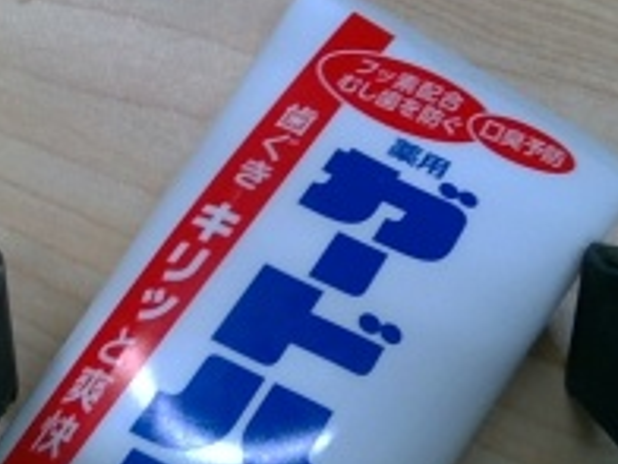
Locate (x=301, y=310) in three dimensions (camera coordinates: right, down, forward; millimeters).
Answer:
(-1, 10, 87)

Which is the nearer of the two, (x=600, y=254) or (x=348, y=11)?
(x=600, y=254)

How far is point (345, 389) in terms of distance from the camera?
8.5cm

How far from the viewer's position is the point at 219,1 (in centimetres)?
11.9

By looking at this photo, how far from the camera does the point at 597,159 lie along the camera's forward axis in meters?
0.10

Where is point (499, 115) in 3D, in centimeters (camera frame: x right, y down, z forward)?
(2.6, -1.6, 9.7)

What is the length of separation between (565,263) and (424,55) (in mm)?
39

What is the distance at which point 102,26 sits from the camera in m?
0.12

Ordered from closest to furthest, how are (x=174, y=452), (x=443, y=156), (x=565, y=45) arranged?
(x=174, y=452)
(x=443, y=156)
(x=565, y=45)

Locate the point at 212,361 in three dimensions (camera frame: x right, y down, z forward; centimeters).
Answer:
(-1.1, 1.5, 7.7)

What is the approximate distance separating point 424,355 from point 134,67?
6.6 cm

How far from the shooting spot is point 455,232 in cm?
9.2

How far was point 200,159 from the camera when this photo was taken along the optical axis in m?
0.10

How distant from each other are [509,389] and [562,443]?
1.0 centimetres

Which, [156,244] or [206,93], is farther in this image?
[206,93]

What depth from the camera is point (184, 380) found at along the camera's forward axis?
0.250 ft

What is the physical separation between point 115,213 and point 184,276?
2.7 cm

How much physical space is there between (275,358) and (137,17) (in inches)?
2.71

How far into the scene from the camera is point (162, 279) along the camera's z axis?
8.4 centimetres

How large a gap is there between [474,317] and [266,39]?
5.7cm

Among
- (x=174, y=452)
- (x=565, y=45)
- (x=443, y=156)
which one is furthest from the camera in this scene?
(x=565, y=45)

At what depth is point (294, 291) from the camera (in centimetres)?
9.0

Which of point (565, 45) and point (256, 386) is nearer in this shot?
point (256, 386)
